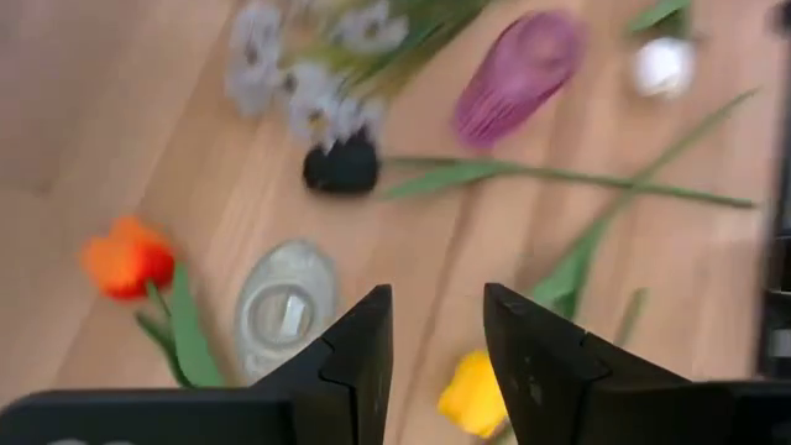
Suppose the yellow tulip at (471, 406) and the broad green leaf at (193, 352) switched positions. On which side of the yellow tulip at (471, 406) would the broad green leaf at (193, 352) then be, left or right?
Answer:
Right.
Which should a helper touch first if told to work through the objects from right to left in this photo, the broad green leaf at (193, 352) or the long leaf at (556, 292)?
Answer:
The long leaf.
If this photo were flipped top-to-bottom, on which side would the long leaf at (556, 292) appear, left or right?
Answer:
Right.
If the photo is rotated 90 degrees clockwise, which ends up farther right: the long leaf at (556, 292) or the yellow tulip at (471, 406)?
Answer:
The long leaf.
